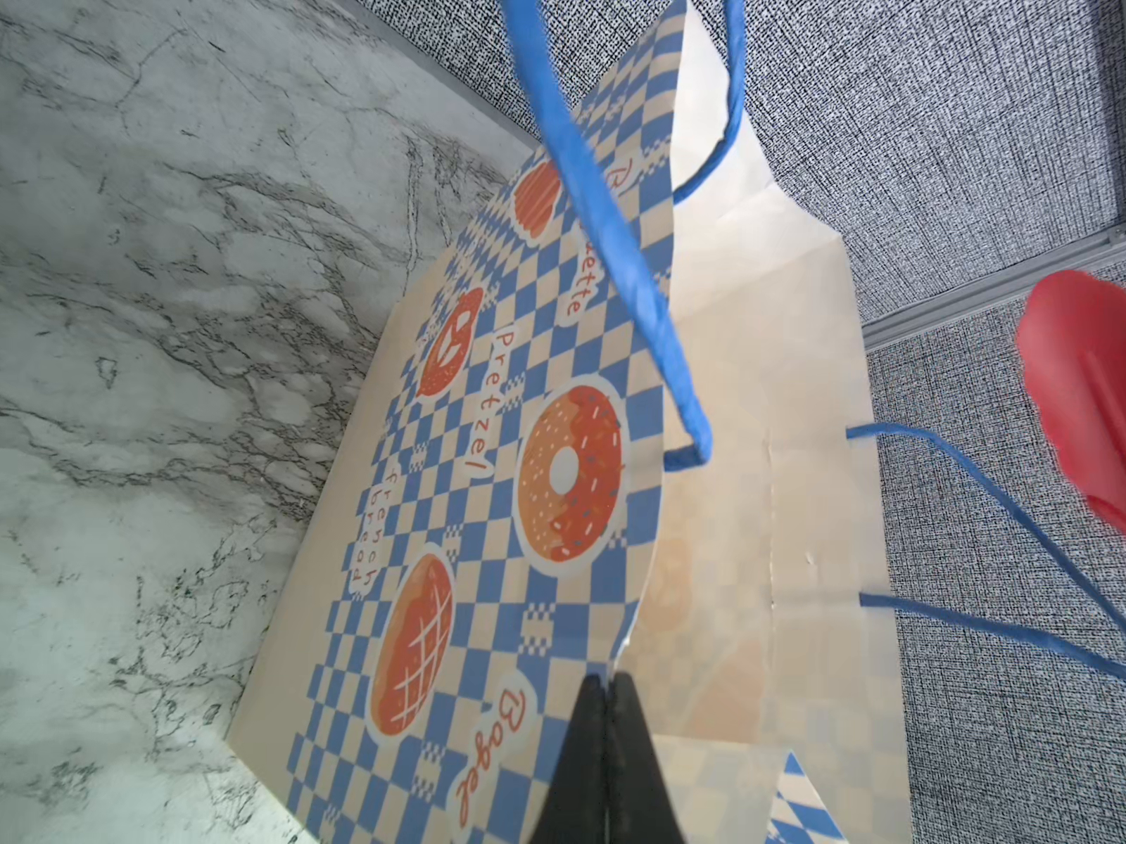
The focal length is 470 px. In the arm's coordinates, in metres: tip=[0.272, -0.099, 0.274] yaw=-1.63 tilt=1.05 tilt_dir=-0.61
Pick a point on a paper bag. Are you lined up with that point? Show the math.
Paper bag: pixel (465, 587)
Going straight down, the gripper lands at: (292, 642)
Offset right in the image ≈ -0.003 m
Offset up in the image ≈ 0.021 m
Image right, in the arm's axes = (cos(yaw), sin(yaw)) = (cos(-1.63), sin(-1.63)) = (-0.059, -0.998)
Image up, in the arm's axes = (-sin(yaw), cos(yaw)) = (0.998, -0.059)
Move = offset right × image right + offset up × image up = -0.003 × (-0.059, -0.998) + 0.021 × (0.998, -0.059) = (0.021, 0.002) m
New position = tip + move = (0.272, -0.099) + (0.021, 0.002) = (0.293, -0.097) m
Distance to move = √(0.021² + 0.002²) = 0.021 m
Lined up (within 0.02 m)? 0.021 ≥ 0.02, so no
